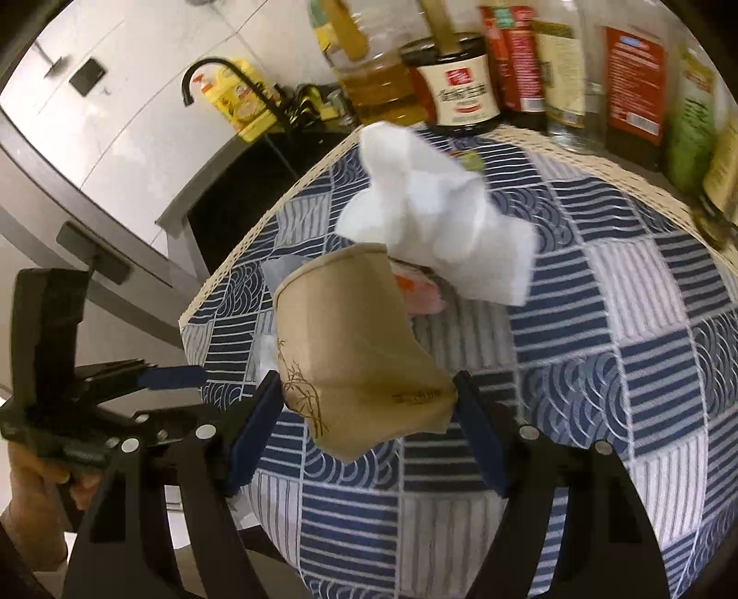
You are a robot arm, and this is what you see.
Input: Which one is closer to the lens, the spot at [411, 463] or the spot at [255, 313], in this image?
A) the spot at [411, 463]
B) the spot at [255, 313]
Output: A) the spot at [411, 463]
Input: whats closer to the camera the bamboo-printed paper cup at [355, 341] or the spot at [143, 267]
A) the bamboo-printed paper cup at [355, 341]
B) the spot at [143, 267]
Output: A) the bamboo-printed paper cup at [355, 341]
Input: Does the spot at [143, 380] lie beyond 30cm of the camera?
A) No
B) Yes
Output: A) No
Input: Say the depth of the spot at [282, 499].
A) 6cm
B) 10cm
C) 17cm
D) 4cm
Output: C) 17cm
